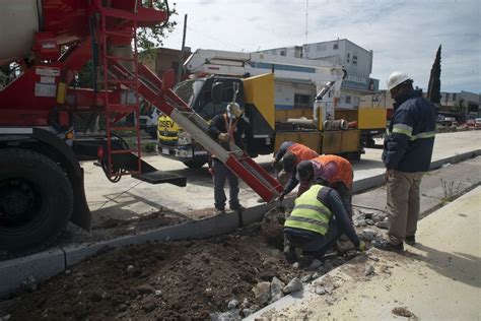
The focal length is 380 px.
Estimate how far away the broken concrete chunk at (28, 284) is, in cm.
360.8
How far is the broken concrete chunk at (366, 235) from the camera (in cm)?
484.0
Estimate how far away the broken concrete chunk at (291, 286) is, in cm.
335.2
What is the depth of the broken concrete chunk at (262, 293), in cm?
343.2
